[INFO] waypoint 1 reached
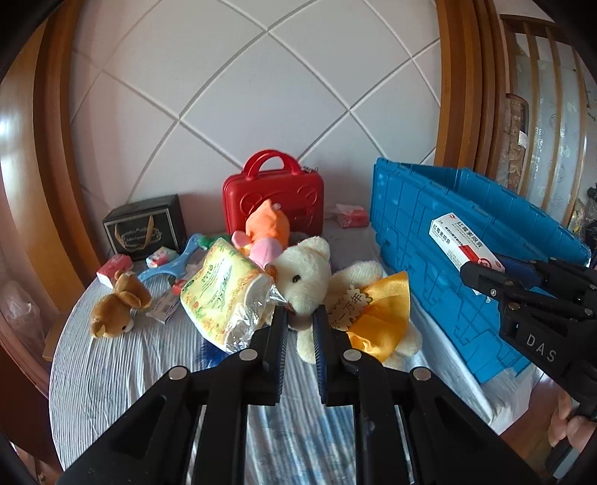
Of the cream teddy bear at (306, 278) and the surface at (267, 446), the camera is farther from the surface at (267, 446).
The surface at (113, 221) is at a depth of 56.6 centimetres.
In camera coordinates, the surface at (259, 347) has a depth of 8.2 centimetres.
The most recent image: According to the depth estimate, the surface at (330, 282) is 13.2 centimetres from the camera.
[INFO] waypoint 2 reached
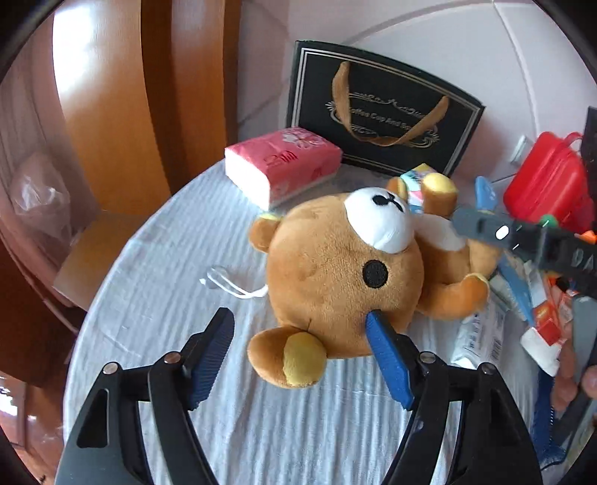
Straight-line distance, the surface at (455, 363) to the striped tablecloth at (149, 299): 28.6 centimetres.
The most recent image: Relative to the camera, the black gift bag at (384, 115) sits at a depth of 25.0 centimetres.
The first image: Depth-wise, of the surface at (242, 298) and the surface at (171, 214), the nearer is the surface at (242, 298).
